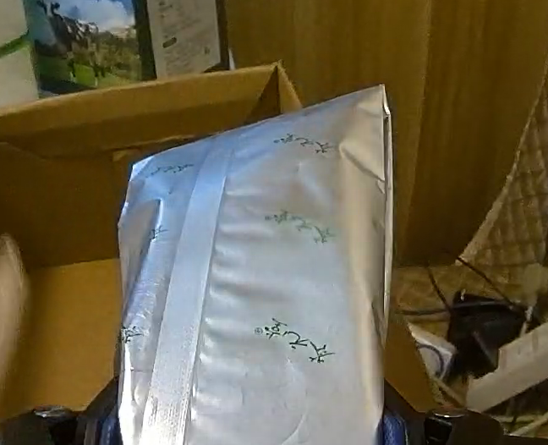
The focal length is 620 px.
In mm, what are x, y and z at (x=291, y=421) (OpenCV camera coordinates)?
(3, 35, 109)

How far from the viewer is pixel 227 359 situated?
11.7 centimetres

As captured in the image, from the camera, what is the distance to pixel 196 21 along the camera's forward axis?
0.59 m

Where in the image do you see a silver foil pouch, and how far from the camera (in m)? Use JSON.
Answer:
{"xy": [258, 323], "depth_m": 0.121}

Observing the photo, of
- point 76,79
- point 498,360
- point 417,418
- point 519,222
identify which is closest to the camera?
point 417,418

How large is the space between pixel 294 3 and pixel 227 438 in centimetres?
68.6

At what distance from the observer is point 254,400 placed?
0.11 meters

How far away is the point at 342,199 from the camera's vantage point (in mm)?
143

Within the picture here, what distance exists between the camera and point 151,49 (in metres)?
0.56

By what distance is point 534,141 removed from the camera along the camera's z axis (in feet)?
2.49

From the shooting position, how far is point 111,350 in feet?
1.23

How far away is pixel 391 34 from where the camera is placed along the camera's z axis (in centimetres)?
77.4

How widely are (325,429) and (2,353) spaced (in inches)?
12.22

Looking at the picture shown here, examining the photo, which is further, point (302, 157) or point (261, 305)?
point (302, 157)

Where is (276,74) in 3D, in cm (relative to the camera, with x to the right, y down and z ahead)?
(0.2, -8.9, 37.6)

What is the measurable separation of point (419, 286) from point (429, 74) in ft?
0.96

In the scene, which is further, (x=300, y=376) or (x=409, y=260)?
(x=409, y=260)

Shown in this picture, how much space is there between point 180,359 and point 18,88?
1.771 feet
